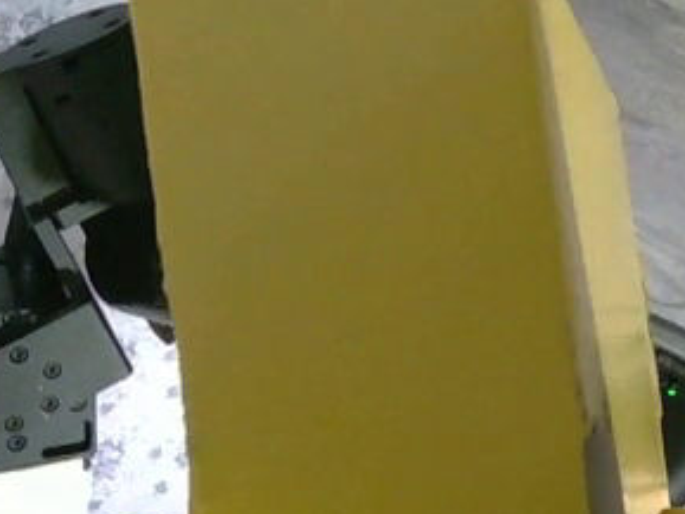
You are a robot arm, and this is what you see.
The spot at (316, 278) from the spot at (36, 185), distance in m? Round it.
Answer: 0.28 metres
Can you tell how far the spot at (565, 434) is from the camera in m? Round it.
Answer: 0.07 metres
Which one is deeper in the image, the spot at (36, 185) or the spot at (195, 299)?
Answer: the spot at (36, 185)
How far away from the viewer does the spot at (316, 278) sit in m? Round it.
Answer: 0.07 metres
